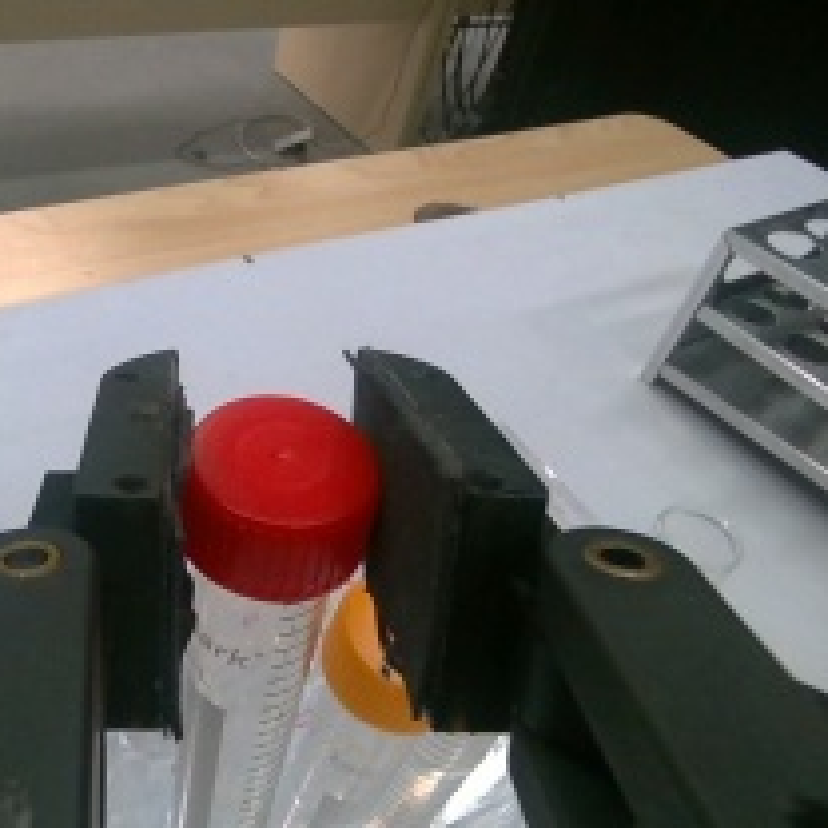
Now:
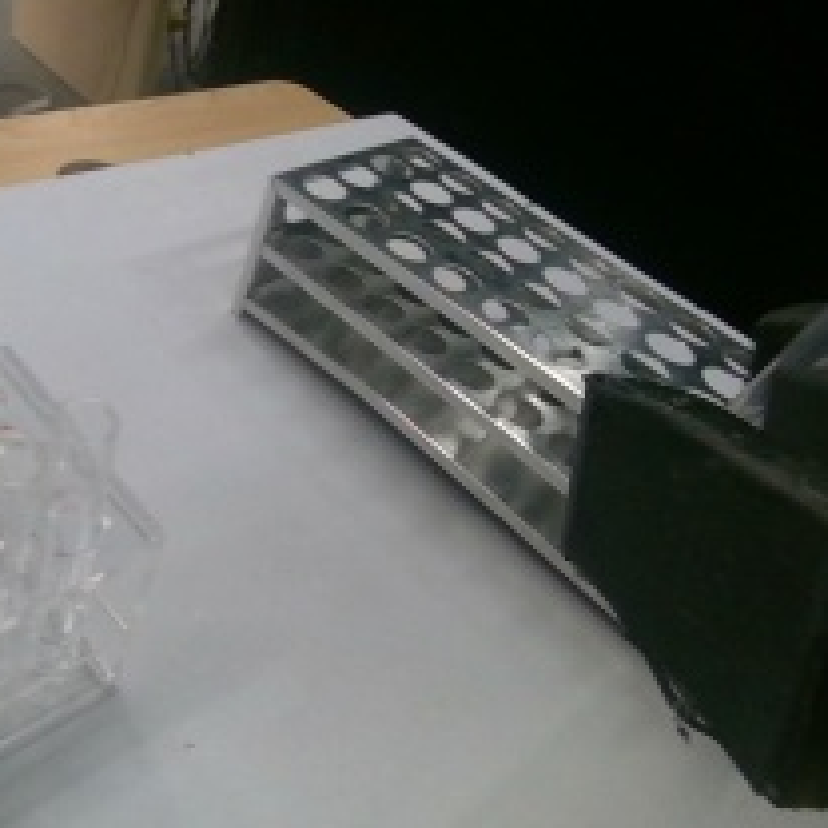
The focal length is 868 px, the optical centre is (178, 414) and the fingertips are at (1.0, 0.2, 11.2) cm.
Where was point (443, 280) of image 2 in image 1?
out of view
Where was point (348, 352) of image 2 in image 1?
[809, 434]
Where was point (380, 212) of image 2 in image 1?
out of view
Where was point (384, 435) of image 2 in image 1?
out of view
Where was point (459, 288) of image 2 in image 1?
out of view
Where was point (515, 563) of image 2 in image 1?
out of view
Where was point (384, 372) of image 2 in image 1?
out of view
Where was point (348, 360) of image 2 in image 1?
[809, 444]
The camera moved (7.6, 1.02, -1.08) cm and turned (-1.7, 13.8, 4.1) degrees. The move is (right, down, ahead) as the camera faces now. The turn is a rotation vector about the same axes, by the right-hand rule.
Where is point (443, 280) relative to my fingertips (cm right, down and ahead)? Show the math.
Same point in image 1: out of view, so can't triangulate
Depth ≈ 33.1 cm
Right of the camera = (x - centre x) * depth / focal length = (443 - 178) * 33.1 / 868 = 10.1 cm
Down from the camera = (y - centre y) * depth / focal length = (280 - 414) * 33.1 / 868 = -5.1 cm
Offset = (right, down, depth) - fingertips = (10.1, -5.1, 33.1) - (1.0, 0.2, 11.2) = (9.1, -5.3, 21.9) cm
Between the fingers? no
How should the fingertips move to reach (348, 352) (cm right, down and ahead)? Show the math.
Same point in image 1: (809, 434)
Lens distortion: small
With the camera's turn undone = (809, 434) rotated by (1.7, -13.8, -4.1) degrees = (532, 375)
Parallax in x = 532 - 348 = 184 px
Pixels from centre = 532 - 178 = 354 px
Depth = (focal length * move right - pixels from centre * move ahead) / parallax = (868 * 7.6 - 354 * (-1.08)) / 184 = (6596.8 - (-382.32)) / 184 = 6979.12 / 184 = 37.9 cm
Right of the camera = (x - centre x) * depth / focal length = (348 - 178) * 37.9 / 868 = 7.4 cm
Down from the camera = (y - centre y) * depth / focal length = (352 - 414) * 37.9 / 868 = -2.7 cm
Offset = (right, down, depth) - fingertips = (7.4, -2.7, 37.9) - (1.0, 0.2, 11.2) = (6.4, -2.9, 26.7) cm
Between the fingers? no
